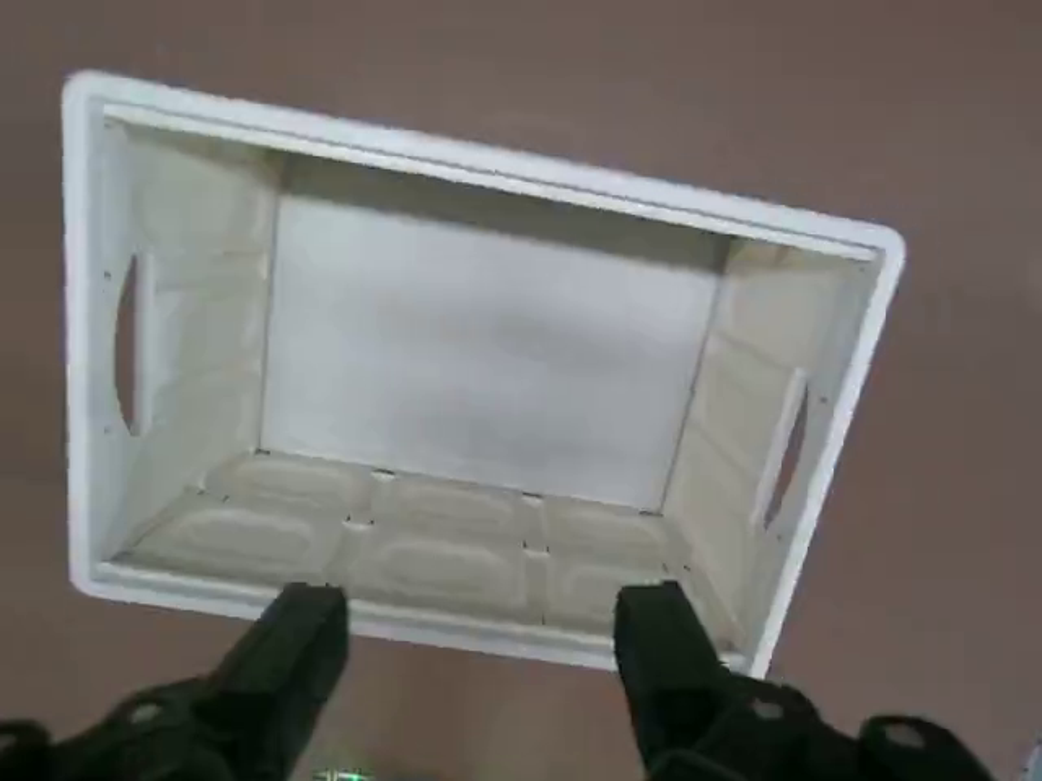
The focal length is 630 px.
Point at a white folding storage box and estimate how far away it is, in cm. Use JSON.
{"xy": [476, 386], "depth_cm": 53.1}
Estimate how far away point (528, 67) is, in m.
0.494
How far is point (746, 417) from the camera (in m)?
0.449
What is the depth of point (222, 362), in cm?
47.3
